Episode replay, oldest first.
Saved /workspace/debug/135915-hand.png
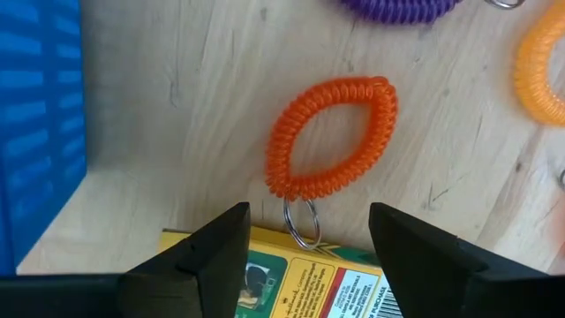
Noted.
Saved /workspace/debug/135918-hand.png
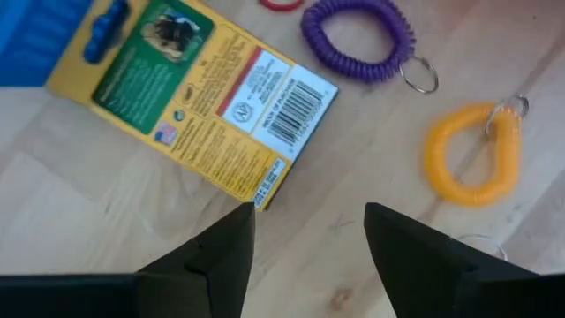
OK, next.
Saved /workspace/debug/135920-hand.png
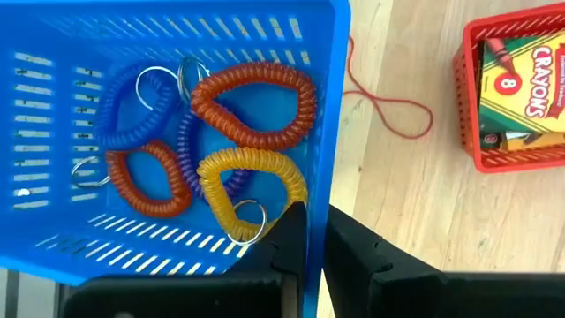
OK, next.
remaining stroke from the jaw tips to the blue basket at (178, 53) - 4.6 inches.
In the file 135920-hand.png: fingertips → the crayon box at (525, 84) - 8.2 inches.
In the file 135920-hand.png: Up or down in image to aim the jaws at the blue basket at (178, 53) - Up.
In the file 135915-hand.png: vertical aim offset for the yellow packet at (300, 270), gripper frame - Down: 1.1 inches.
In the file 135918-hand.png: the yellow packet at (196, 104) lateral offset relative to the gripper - Left: 2.0 inches.
